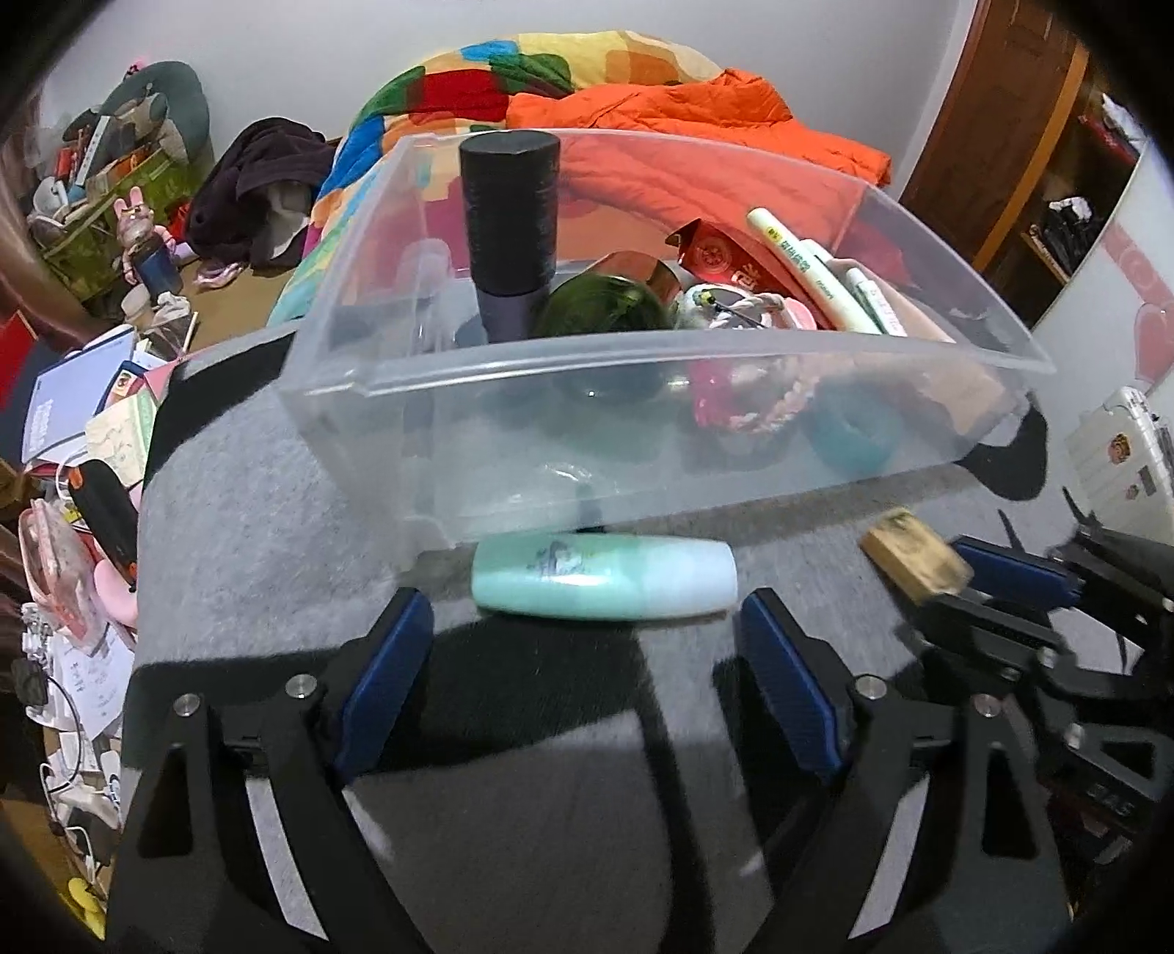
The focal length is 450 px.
Find the true width of the mint-green bottle at (x=604, y=577). [meters]
0.023 m
Camera-to-grey cloth at (x=242, y=530) range, in meters?
0.117 m
What's the z-distance of the mint-green bottle at (x=604, y=577) from the camera, in meters?
0.111 m
I'm wondering how far the mint-green bottle at (x=604, y=577) is from the grey cloth at (x=242, y=530). [meters]
0.119 m
